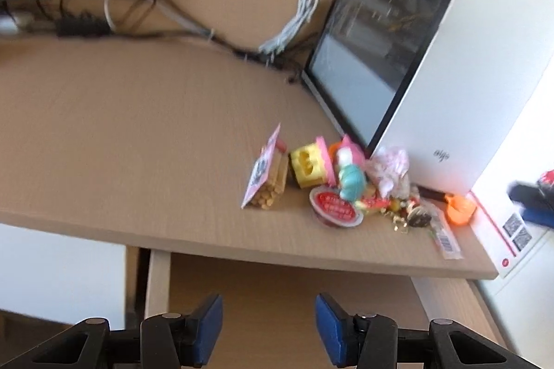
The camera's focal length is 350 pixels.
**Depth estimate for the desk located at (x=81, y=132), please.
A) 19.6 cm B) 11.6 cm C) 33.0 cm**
C

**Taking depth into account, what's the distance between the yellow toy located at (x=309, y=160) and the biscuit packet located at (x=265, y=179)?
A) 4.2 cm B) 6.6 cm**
B

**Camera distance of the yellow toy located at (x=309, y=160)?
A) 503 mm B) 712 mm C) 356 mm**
C

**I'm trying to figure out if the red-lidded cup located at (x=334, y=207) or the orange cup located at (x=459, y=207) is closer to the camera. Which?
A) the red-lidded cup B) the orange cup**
A

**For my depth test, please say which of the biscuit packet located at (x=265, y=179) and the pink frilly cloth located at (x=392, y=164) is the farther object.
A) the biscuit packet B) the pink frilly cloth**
B

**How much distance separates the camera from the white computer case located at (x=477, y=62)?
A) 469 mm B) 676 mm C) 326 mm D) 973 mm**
C

